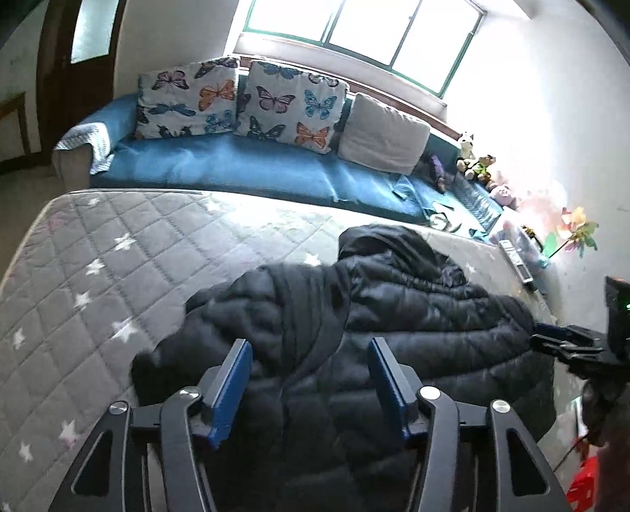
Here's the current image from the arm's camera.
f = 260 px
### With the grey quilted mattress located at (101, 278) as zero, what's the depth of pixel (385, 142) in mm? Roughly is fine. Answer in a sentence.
The additional distance from the camera to pixel (385, 142), beyond the grey quilted mattress located at (101, 278), is 1862 mm.

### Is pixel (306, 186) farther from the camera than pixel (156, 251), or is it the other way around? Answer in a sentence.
Between pixel (156, 251) and pixel (306, 186), the one that lies farther from the camera is pixel (306, 186).

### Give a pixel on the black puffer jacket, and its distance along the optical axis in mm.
(351, 320), 229 mm

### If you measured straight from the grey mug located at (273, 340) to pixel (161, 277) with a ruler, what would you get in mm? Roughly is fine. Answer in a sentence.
There isn't a grey mug in this view.

